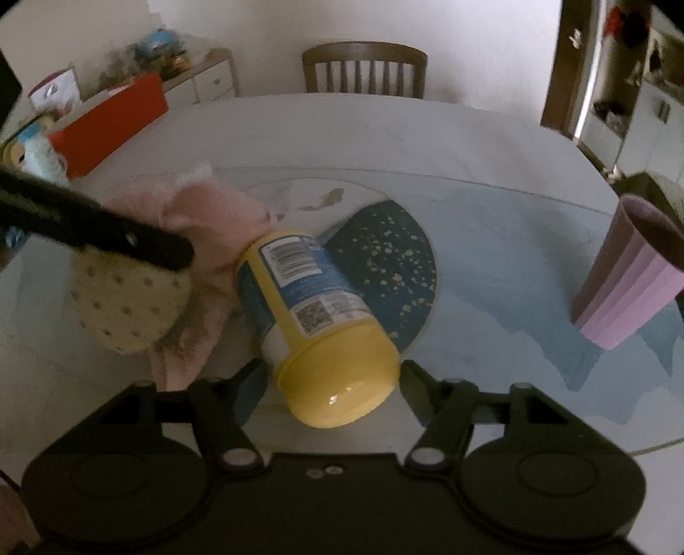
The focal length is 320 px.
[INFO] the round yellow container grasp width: 4.9 cm
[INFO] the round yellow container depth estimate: 12.1 cm
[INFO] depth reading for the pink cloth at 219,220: 16.0 cm
